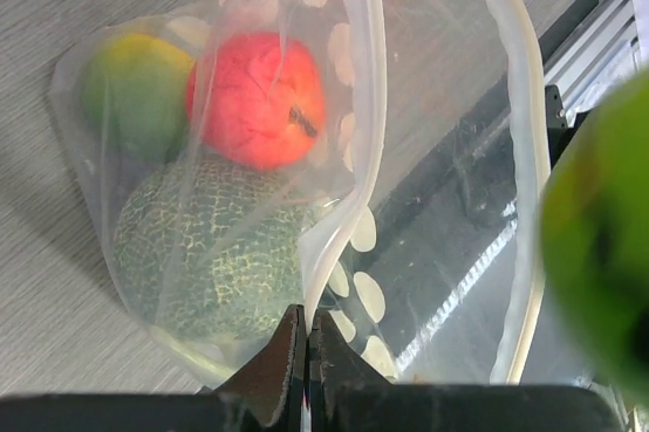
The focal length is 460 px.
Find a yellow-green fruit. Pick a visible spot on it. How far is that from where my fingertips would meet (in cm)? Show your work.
Where the fingertips would meet: pixel (309, 316), depth: about 14.9 cm
Yellow-green fruit: pixel (132, 87), depth: about 29.2 cm
Forward = object depth - fingertip depth = 29.2 - 14.9 = 14.3 cm
Right of the fingertips: about -11.6 cm
Down from the fingertips: about -12.9 cm
Straight-line distance = sqrt(forward^2 + right^2 + down^2) = sqrt(14.3^2 + (-11.6)^2 + (-12.9)^2) = 22.5 cm
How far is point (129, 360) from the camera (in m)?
0.327
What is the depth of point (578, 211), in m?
0.071
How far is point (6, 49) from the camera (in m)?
0.254
